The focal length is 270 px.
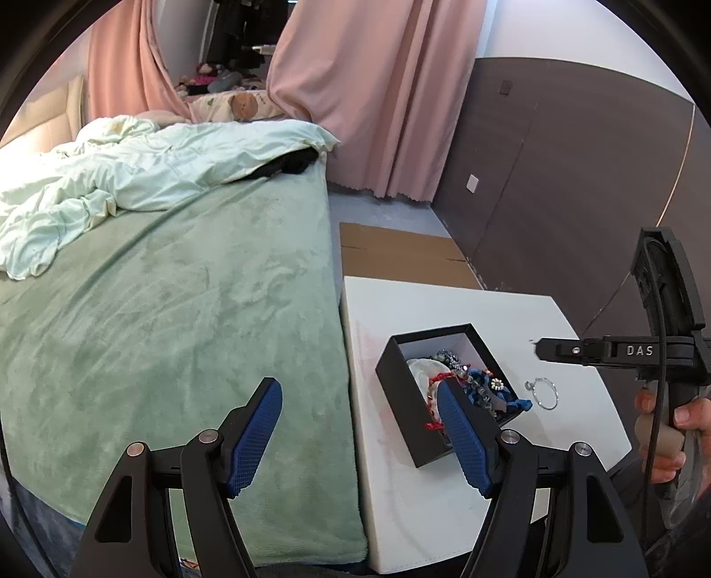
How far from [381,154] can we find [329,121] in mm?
370

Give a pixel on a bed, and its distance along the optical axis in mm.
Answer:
(178, 311), 285 mm

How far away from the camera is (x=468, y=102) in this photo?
1.242 m

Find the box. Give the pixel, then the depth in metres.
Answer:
(402, 400), 0.235 metres

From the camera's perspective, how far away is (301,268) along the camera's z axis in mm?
389

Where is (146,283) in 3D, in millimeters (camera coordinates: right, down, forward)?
(-298, -36, 302)

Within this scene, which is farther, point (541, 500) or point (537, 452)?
point (541, 500)

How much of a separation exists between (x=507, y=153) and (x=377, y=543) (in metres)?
1.429

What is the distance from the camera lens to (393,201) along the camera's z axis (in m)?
1.773

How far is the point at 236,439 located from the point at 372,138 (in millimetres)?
1692

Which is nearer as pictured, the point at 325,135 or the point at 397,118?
the point at 325,135

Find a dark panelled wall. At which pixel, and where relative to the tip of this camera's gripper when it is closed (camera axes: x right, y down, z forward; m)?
[556,178], offset (0.749, -0.527, 0.613)

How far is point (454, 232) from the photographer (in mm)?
1518

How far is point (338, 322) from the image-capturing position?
33.7cm

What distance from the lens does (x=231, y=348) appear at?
27.1 centimetres

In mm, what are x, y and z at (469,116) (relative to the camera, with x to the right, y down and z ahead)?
(679, -1174, 1262)

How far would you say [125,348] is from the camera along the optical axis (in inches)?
8.98

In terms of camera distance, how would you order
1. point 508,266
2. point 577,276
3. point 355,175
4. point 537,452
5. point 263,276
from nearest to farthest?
point 537,452
point 263,276
point 577,276
point 508,266
point 355,175

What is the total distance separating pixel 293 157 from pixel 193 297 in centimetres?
53.1

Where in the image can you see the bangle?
[543,392]

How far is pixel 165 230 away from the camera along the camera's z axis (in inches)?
15.64
